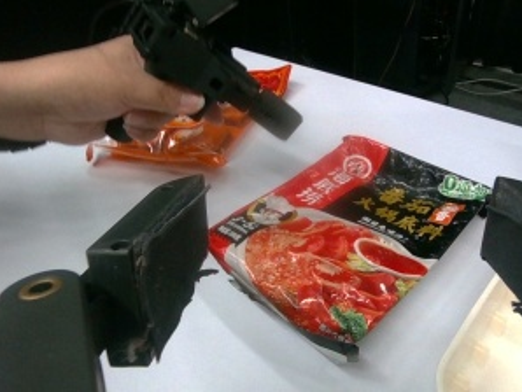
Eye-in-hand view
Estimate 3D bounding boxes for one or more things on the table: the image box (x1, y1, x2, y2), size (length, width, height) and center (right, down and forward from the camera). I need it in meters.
1. red black food packet: [208, 136, 490, 360], [0.191, 0.143, 0.039], [0.067, 0.022, 0.294] m

